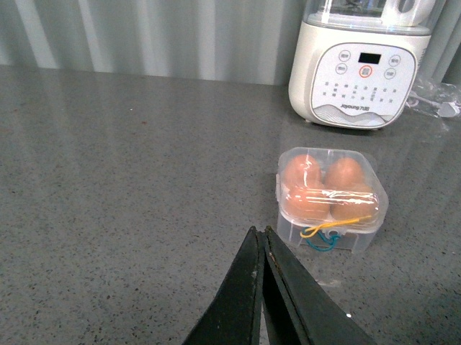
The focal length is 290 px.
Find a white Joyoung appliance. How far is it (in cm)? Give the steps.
Position in the image: (361, 49)
Edges: (297, 45), (416, 69)
Apparent span = sqrt((416 - 297)^2 + (69 - 45)^2) = 121 px
True span: about 19.5 cm
Distance from the camera = focal length * true span / apparent span = 290 * 19.5 / 121 = 46.7 cm
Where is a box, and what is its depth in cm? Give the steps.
Position in the image: (332, 197)
Edges: (277, 197), (387, 203)
Apparent span = sqrt((387 - 277)^2 + (203 - 197)^2) = 110 px
True span: about 10.3 cm
Distance from the camera = focal length * true span / apparent span = 290 * 10.3 / 110 = 27.2 cm
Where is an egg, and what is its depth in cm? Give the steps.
Position in the image: (357, 203)
Edges: (333, 204), (376, 198)
Apparent span = sqrt((376 - 333)^2 + (204 - 198)^2) = 43 px
True span: about 3.8 cm
Distance from the camera = focal length * true span / apparent span = 290 * 3.8 / 43 = 25.6 cm
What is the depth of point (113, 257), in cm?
27.1
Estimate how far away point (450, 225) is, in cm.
33.7
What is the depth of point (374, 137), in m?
0.53
